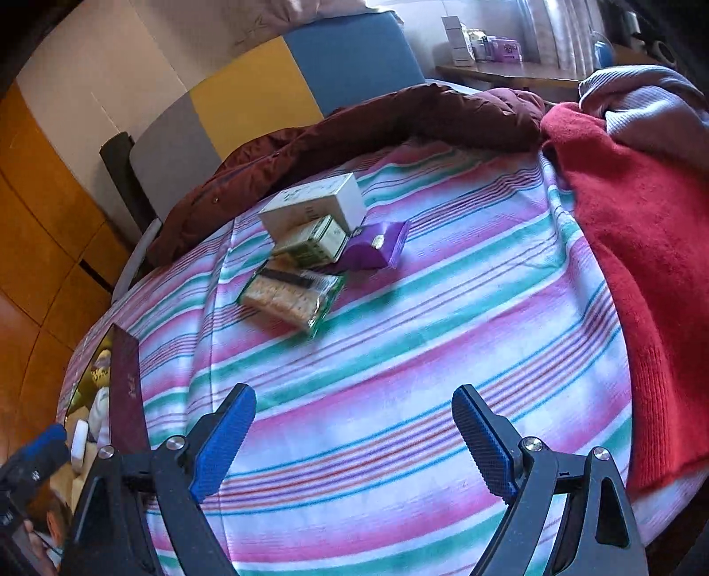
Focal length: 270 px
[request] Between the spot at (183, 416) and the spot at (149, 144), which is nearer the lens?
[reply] The spot at (149, 144) and the spot at (183, 416) differ in depth, and the closer of them is the spot at (183, 416).
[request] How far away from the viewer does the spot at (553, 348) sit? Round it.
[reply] The depth of the spot at (553, 348) is 15 centimetres.
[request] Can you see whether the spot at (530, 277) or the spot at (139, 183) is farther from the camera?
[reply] Between the spot at (530, 277) and the spot at (139, 183), the greater distance from the camera belongs to the spot at (139, 183).
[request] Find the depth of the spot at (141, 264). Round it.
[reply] Measured from the camera, the spot at (141, 264) is 76 centimetres away.
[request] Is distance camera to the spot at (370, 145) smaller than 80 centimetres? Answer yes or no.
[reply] yes
